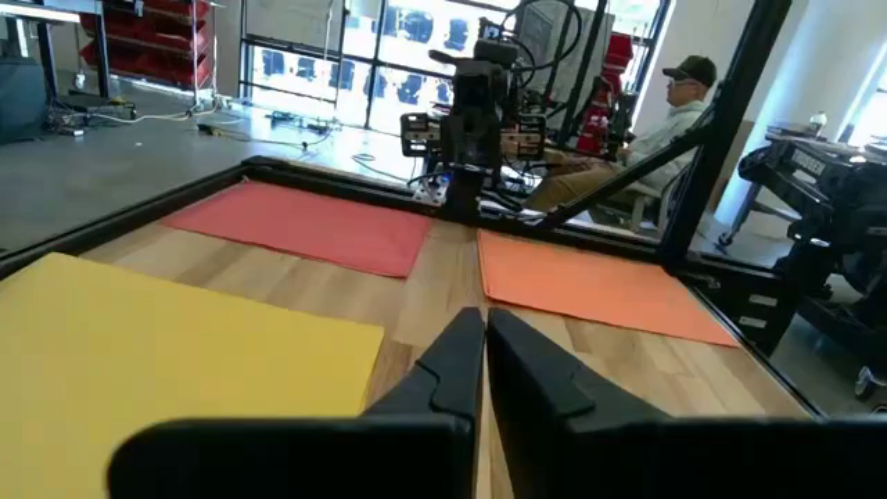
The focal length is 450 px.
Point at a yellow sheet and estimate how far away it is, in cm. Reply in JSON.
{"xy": [136, 351], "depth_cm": 32.7}
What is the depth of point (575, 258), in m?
0.684
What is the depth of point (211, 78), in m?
4.021
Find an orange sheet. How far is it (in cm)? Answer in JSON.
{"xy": [584, 284], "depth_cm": 59.9}
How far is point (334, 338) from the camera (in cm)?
38.7
